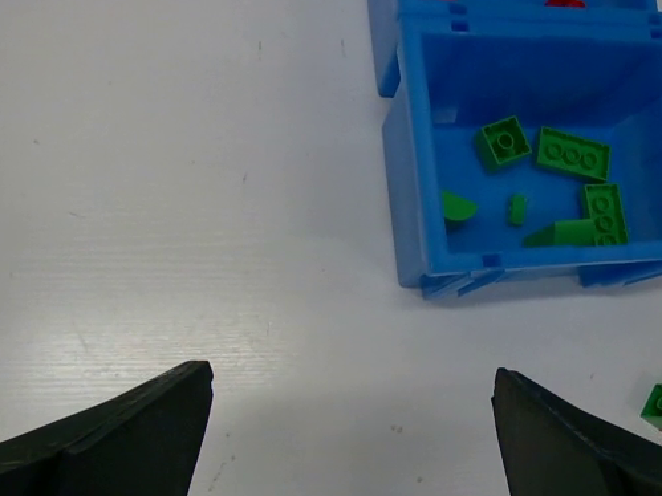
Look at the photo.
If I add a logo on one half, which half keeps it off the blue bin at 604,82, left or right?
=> Left
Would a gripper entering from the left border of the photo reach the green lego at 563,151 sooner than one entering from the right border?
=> No
